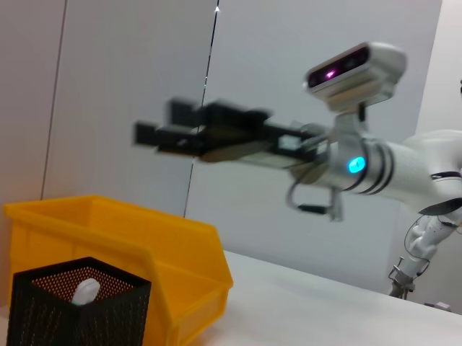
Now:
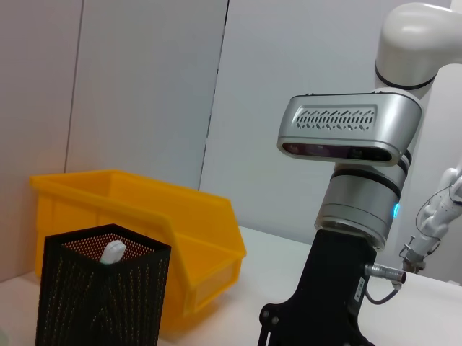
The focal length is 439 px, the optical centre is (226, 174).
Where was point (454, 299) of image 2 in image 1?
[447, 327]
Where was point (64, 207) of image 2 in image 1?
[39, 237]
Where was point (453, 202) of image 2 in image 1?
[441, 223]
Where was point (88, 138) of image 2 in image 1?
[67, 162]
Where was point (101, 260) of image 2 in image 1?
[73, 301]
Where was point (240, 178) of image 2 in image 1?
[227, 201]
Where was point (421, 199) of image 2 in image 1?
[409, 219]
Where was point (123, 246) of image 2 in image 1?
[97, 285]
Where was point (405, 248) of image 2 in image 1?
[394, 269]
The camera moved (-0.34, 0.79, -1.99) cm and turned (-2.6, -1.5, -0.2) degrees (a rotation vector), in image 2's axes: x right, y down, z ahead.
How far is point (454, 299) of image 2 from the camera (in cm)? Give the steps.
In image 1: (447, 327)
Lens distortion: small
Without the rotation = (447, 327) rotated by (2.6, 1.5, 0.2) degrees = (458, 308)
Disparity in y = 308 - 299 = 9 px, too small to triangulate
Depth ≈ 68.2 cm
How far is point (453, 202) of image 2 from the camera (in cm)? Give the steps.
In image 1: (441, 223)
Lens distortion: small
Without the rotation = (441, 223) rotated by (2.6, 1.5, 0.2) degrees = (454, 204)
Disparity in y = 204 - 202 = 2 px, too small to triangulate
Depth ≈ 183.1 cm
